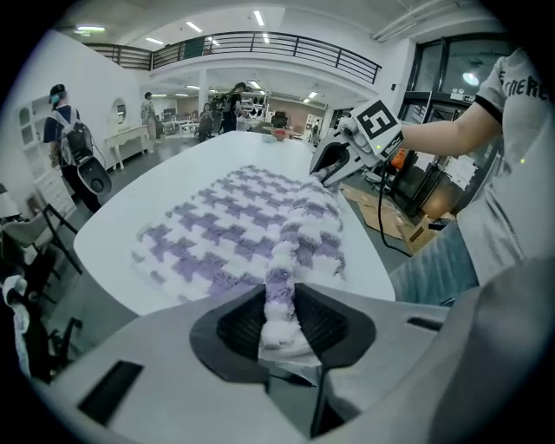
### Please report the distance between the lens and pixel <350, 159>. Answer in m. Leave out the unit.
0.236

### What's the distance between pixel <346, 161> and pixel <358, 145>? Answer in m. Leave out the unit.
0.042

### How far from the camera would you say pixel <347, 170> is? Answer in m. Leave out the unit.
0.241

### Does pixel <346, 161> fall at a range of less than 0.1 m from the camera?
Nope.

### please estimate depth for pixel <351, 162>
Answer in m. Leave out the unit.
0.235

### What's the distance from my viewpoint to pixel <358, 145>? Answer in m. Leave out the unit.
0.212

